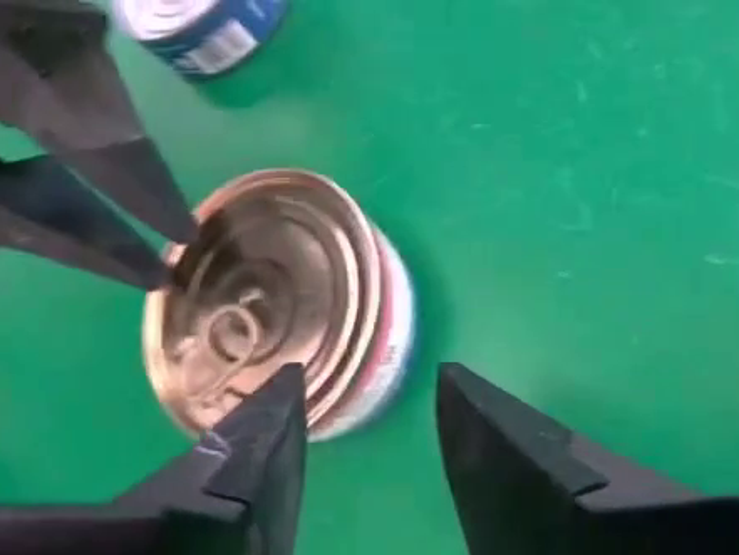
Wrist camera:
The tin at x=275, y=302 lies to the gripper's left.
